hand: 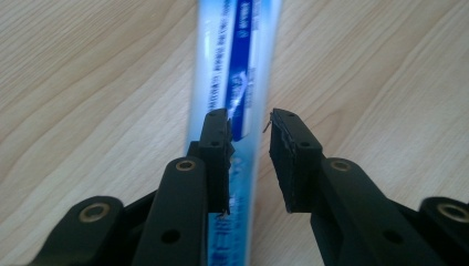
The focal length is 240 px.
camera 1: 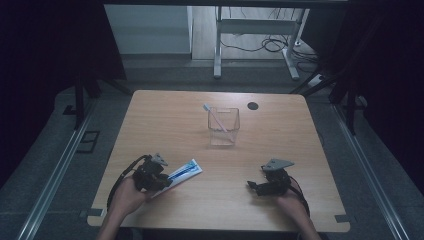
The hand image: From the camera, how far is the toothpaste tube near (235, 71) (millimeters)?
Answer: 140
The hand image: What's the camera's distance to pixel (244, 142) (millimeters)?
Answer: 133
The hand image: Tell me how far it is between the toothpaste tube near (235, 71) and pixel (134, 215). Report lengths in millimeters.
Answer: 98
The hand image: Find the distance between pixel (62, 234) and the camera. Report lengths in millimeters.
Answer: 53
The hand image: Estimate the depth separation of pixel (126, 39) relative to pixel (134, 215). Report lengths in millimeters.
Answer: 85
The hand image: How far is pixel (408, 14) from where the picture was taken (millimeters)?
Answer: 173
